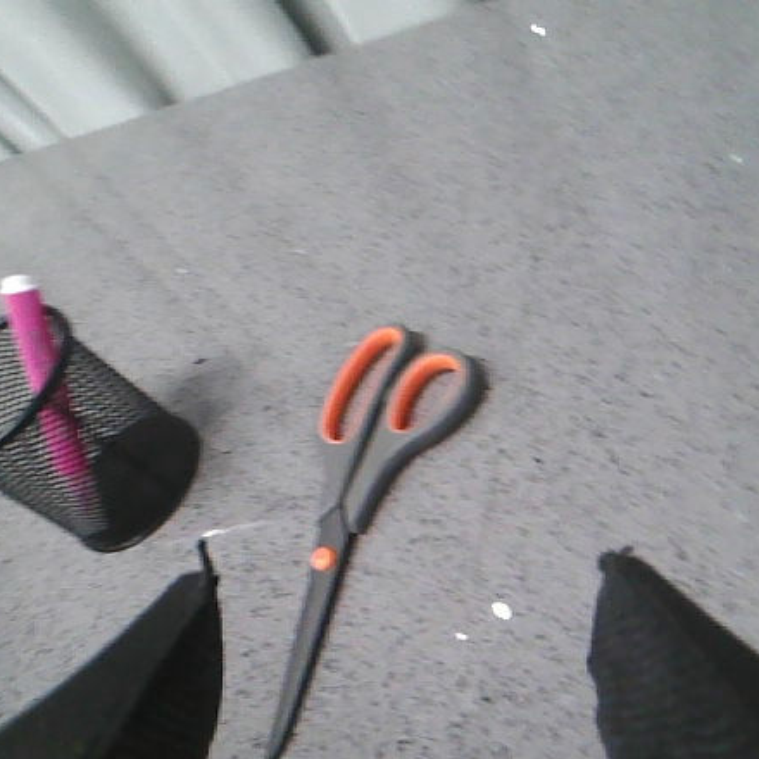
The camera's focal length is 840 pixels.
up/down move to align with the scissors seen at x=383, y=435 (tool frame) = down 7.4 cm
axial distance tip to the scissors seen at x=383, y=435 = 24.0 cm
